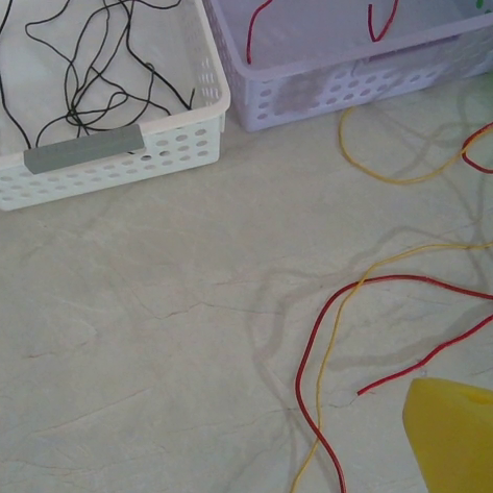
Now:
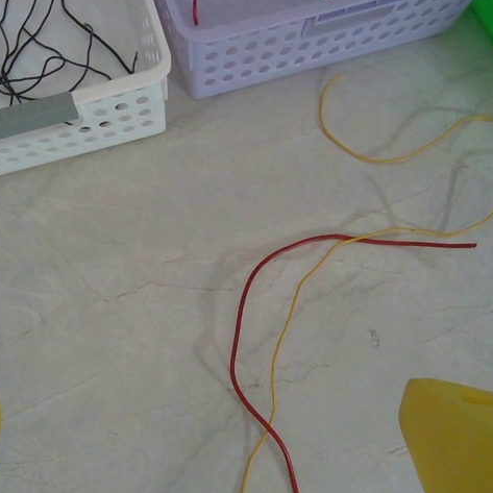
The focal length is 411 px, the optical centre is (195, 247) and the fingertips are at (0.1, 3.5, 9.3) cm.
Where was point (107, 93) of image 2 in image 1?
[171, 125]
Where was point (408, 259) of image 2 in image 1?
[456, 290]
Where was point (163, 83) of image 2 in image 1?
[221, 118]
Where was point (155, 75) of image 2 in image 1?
[216, 110]
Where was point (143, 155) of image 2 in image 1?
[196, 183]
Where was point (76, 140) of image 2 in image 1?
[137, 167]
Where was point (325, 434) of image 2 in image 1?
[372, 461]
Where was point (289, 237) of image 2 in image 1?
[335, 264]
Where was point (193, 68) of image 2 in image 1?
[248, 103]
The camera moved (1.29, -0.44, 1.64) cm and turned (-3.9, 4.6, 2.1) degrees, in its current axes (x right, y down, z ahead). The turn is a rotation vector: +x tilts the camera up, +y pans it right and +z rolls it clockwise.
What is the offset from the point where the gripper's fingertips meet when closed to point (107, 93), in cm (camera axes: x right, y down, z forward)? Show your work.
Same point in image 1: (171, 125)
Lens distortion: small
With the camera's turn undone = (171, 125) rotated by (3.9, -4.6, -2.1) degrees = (132, 94)
Disparity in x = 132 − 107 = 25 px
Pixels from centre = 132 − 195 = -63 px
Depth = (focal length × move right − pixels from centre × move ahead) ÷ disparity = (411 × 1.29 − (-63) × 1.64) ÷ 25 = (530.19 − (-103.32)) ÷ 25 = 633.51 ÷ 25 = 25.3 cm
Right of the camera = (x − centre x) × depth ÷ focal length = (107 − 195) × 25.3 ÷ 411 = -5.4 cm
Down from the camera = (y − centre y) × depth ÷ focal length = (93 − 247) × 25.3 ÷ 411 = -9.5 cm
From the fingertips = (right, down, depth) − fingertips = (-5.4, -9.5, 25.3) − (0.1, 3.5, 9.3) = (-5.5, -13.0, 16.0) cm
Between the fingers? no
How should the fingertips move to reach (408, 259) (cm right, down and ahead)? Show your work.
Same point in image 1: (456, 290)
Lens distortion: small
With the camera's turn undone = (456, 290) rotated by (3.9, -4.6, -2.1) degrees = (412, 252)
Disparity in y = 252 − 259 = -7 px, too small to triangulate
Depth ≈ 30.1 cm
Right of the camera = (x − centre x) × depth ÷ focal length = (408 − 195) × 30.1 ÷ 411 = 15.6 cm
Down from the camera = (y − centre y) × depth ÷ focal length = (259 − 247) × 30.1 ÷ 411 = 0.9 cm
From the fingertips = (right, down, depth) − fingertips = (15.6, 0.9, 30.1) − (0.1, 3.5, 9.3) = (15.5, -2.6, 20.8) cm
Between the fingers? no
